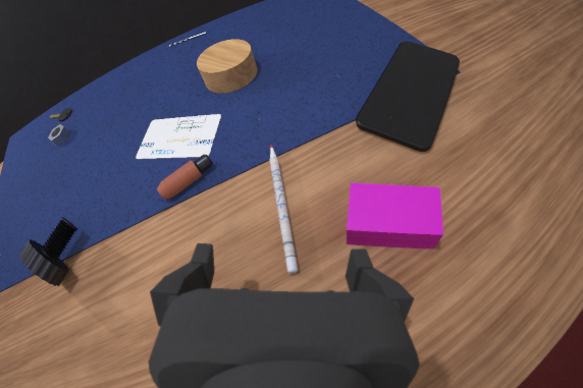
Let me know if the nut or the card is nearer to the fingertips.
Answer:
the card
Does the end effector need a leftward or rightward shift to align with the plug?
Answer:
left
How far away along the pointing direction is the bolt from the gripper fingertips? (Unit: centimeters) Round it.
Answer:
4 cm
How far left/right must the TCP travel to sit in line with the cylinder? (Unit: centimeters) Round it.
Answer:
left: 5 cm
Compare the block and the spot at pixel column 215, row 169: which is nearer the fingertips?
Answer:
the block
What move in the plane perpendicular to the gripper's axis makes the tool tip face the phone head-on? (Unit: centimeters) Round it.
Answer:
right: 12 cm, up: 8 cm
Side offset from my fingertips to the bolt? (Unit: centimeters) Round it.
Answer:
left: 20 cm
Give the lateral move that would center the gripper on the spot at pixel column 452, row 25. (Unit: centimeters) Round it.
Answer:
right: 23 cm
